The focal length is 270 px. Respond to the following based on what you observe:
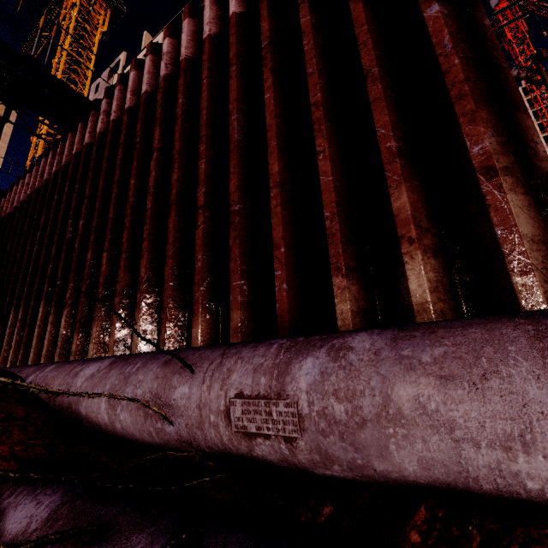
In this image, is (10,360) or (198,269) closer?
(198,269)

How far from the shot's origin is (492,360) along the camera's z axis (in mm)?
930

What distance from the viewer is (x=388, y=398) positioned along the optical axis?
1036 mm

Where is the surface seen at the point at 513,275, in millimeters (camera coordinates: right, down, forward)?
(1300, 7, 1488)

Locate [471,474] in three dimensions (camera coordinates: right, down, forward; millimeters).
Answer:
(650, 661, 902)

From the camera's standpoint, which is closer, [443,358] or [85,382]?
[443,358]

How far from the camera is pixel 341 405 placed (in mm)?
1117

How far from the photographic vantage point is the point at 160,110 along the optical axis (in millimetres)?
4227

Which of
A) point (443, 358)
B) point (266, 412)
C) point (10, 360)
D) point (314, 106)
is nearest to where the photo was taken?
point (443, 358)

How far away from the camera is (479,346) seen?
3.23 feet

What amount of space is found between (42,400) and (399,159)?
365cm

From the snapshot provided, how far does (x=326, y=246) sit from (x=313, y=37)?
227 centimetres

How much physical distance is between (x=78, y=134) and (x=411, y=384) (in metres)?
7.87

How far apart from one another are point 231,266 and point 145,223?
1.78 meters

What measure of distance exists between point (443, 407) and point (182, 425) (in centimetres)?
134

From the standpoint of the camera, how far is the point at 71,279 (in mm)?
4520

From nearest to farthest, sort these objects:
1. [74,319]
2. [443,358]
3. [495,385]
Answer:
1. [495,385]
2. [443,358]
3. [74,319]

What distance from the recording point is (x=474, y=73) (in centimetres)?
191

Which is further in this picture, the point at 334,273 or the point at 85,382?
the point at 85,382

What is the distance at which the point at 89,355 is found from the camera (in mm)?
3654

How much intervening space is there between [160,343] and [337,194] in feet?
7.64

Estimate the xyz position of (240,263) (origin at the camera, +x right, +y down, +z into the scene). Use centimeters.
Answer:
(-32, -10, 260)

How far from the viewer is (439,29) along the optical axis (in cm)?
205
